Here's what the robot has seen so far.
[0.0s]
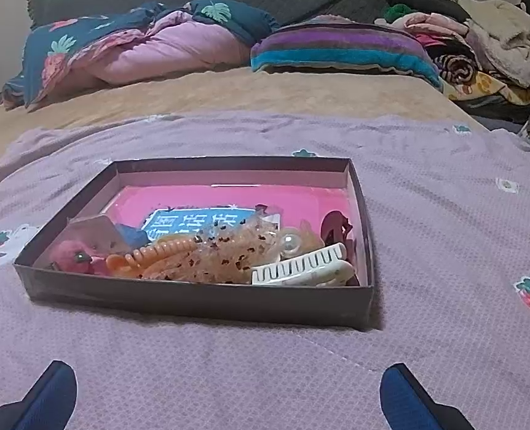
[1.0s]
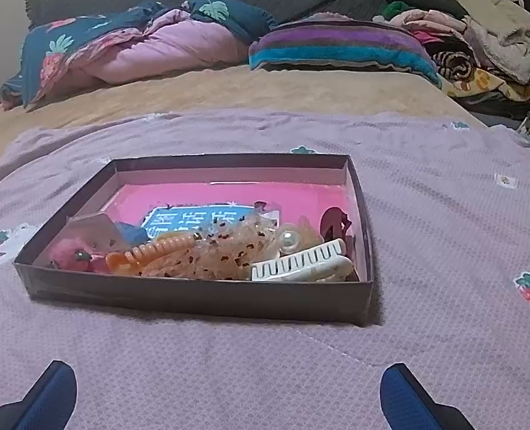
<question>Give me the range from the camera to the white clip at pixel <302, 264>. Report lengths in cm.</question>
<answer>26.4</answer>
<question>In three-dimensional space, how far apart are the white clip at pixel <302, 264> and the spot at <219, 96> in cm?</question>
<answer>73.4</answer>
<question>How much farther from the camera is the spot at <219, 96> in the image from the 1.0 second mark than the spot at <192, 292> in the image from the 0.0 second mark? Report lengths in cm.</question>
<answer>64.5</answer>
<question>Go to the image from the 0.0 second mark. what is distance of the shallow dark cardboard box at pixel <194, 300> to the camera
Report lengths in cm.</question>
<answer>26.4</answer>
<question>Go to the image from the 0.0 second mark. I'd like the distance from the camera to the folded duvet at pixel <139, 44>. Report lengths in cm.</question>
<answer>125.4</answer>
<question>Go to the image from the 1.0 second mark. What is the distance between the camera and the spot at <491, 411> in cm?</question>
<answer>18.2</answer>
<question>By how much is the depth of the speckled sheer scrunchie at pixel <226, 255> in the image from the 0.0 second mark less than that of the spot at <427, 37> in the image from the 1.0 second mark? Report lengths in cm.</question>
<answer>109.3</answer>
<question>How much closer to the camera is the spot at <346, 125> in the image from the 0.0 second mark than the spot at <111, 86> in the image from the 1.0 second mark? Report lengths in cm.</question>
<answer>66.0</answer>
